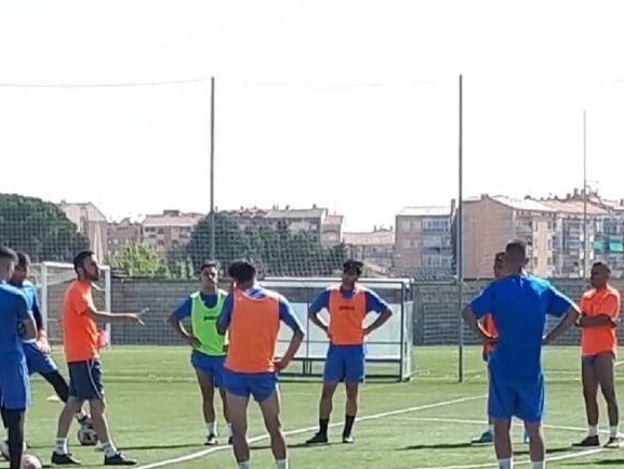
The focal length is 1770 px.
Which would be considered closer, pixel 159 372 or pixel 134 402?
pixel 134 402

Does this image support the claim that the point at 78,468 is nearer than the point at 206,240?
Yes

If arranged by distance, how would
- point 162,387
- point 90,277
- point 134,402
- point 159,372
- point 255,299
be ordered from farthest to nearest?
point 159,372, point 162,387, point 134,402, point 90,277, point 255,299

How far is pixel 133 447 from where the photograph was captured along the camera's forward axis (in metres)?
19.6

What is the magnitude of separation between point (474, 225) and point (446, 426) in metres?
18.6

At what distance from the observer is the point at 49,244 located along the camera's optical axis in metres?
41.6

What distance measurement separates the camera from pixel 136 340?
50.4 meters

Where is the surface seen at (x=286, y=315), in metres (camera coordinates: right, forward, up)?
(-0.22, 14.95, -0.69)

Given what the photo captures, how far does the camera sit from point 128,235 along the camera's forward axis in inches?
2265

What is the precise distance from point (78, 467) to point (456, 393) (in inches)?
609

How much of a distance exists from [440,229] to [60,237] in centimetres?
956

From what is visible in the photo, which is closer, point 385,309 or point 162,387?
point 385,309

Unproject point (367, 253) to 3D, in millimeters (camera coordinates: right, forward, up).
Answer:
(1474, 47204, -521)

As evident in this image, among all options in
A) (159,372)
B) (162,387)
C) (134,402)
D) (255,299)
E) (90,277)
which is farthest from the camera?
(159,372)

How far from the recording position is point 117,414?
25693 millimetres

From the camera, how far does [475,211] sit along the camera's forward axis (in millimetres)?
40572

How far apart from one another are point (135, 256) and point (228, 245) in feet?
35.7

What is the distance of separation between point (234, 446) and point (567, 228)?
32.3 meters

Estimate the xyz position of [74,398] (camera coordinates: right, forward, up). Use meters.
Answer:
(-2.42, 17.98, -1.66)

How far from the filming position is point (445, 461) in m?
17.7

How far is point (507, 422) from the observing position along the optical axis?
571 inches

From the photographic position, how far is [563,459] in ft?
59.5

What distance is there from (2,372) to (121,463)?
2359 millimetres
